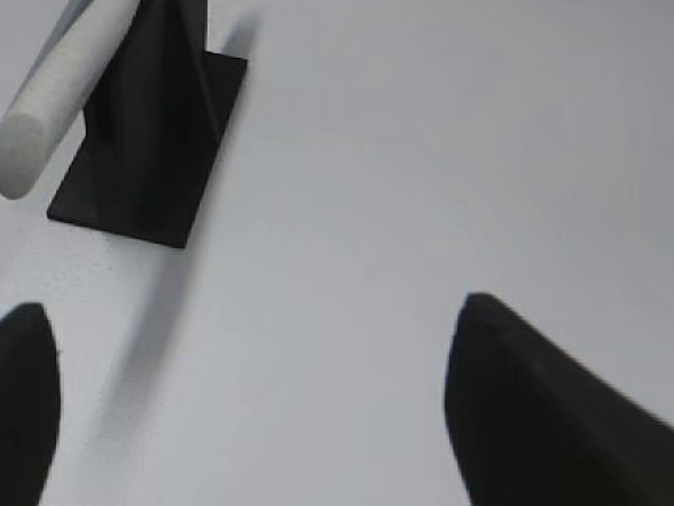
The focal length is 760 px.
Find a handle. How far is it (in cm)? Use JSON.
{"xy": [47, 105], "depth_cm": 26.9}
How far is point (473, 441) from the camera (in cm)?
11.0
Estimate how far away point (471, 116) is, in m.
0.500
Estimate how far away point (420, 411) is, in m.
0.371
